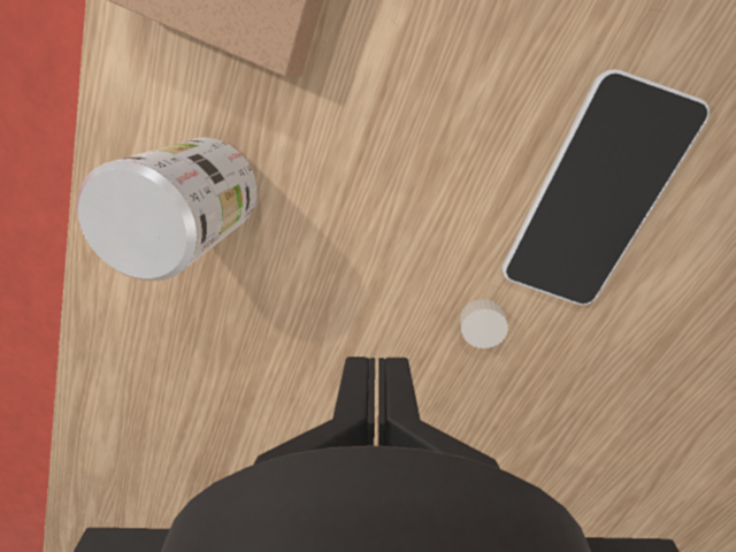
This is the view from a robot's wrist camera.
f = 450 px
* **the phone at (603, 185) camera range:** 0.315 m.
* **nearer of the cap at (483, 323) and the surface at (60, 2):** The cap at (483, 323).
* **camera-nearest of the surface at (671, 519) and the can at (166, 206):** The can at (166, 206).
